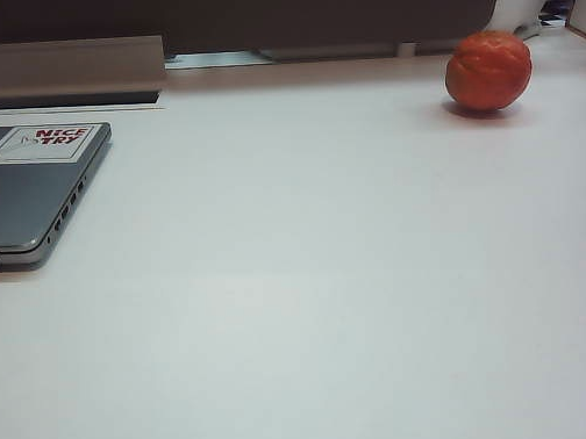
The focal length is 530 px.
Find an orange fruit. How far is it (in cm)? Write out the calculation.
Position in the image: (487, 74)
Opposite edges: (488, 30), (488, 109)
Size in the image = 109 - 30 = 79 px
Real size ≈ 7.2 cm
Depth = focal length * real size / size in the image = 530 * 7.2 / 79 = 48.3 cm
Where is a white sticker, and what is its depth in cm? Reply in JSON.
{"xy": [28, 144], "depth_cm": 49.2}
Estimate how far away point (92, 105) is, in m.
0.636
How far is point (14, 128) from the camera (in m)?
0.529
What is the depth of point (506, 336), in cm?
28.5
